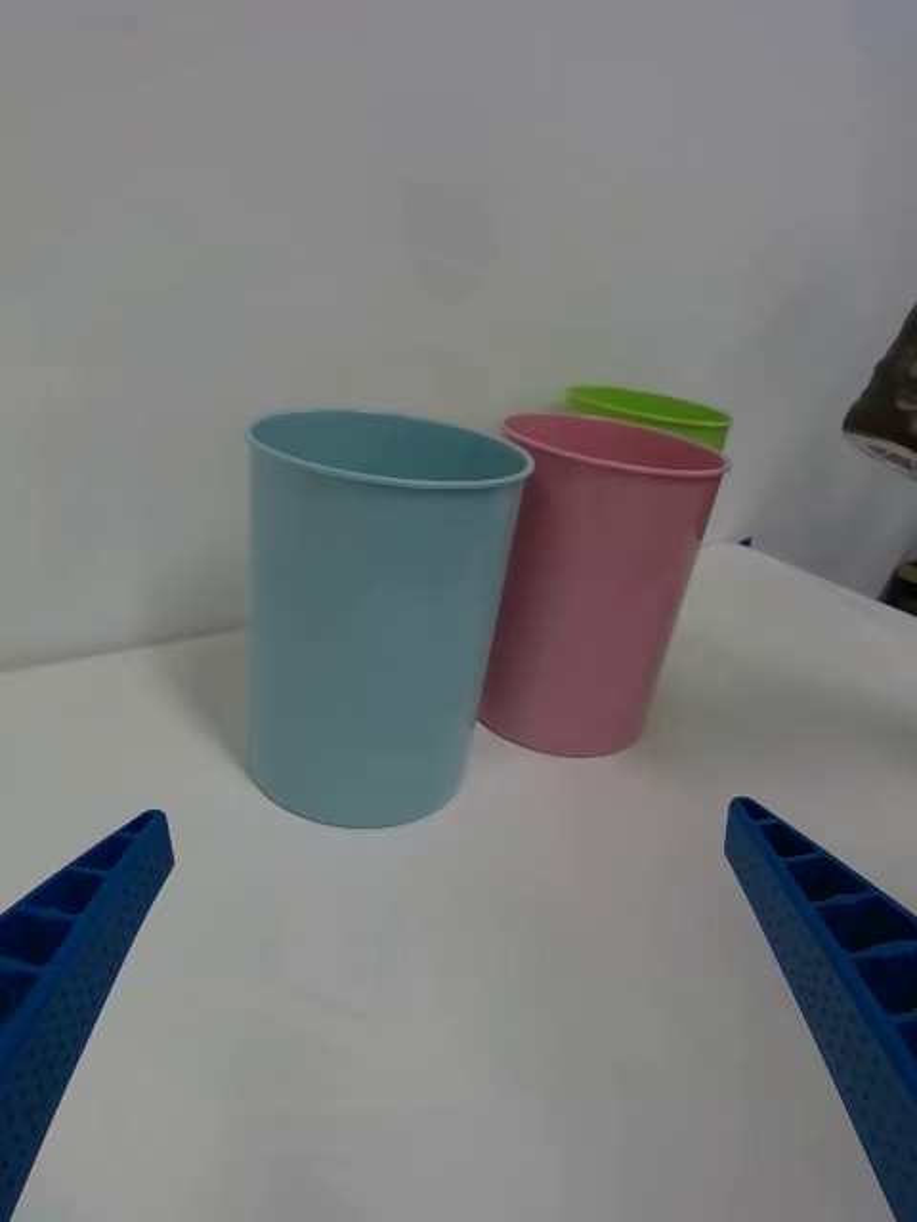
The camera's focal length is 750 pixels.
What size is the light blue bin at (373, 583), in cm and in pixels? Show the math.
Physical span ≈ 25.7 cm
Edges: (386, 824), (390, 415)
Span in pixels = √((390 − 386)² + (824 − 415)²) = 409 px
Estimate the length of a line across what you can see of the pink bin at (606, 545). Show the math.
Physical span ≈ 25.2 cm
Edges: (589, 755), (618, 422)
Span in pixels = √((618 − 589)² + (755 − 422)²) = 334 px
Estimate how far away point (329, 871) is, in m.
0.391
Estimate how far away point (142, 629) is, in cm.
56.7
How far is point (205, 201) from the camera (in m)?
0.462
